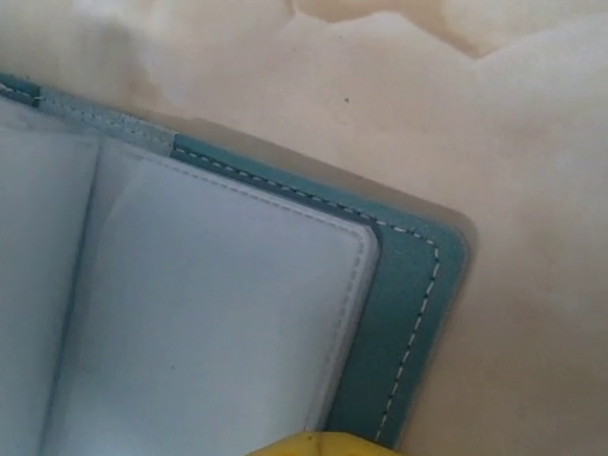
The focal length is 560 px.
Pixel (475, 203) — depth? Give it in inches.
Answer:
3.3 in, roughly.
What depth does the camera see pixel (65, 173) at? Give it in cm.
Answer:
The camera is 10.8 cm from pixel (65, 173).
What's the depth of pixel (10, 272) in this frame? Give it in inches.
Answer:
4.0 in or so.
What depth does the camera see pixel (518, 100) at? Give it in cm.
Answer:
Its depth is about 8.1 cm.
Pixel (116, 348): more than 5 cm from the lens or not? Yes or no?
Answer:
Yes.
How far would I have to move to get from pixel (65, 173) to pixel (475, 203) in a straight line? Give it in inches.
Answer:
About 3.0 in, straight-line.
